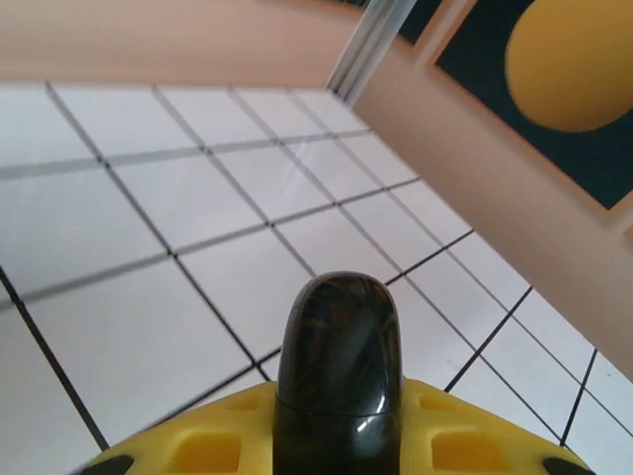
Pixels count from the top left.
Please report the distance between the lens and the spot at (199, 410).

0.080 meters.

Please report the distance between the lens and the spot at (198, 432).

0.073 meters.

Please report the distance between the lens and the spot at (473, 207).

0.659 meters.

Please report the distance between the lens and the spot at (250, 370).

0.295 meters.

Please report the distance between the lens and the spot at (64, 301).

0.269 meters.

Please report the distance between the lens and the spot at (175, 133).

0.432 meters.

